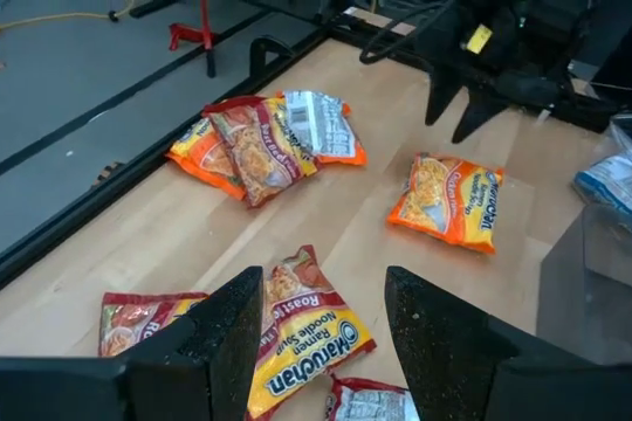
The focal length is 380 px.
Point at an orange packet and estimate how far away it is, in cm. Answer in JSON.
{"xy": [448, 201], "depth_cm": 44.6}
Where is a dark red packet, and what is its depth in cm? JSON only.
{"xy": [302, 333], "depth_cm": 30.9}
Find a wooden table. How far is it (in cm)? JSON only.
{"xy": [144, 234], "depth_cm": 41.0}
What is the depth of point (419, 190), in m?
0.464
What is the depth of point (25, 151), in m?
1.664
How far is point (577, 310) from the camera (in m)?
0.320
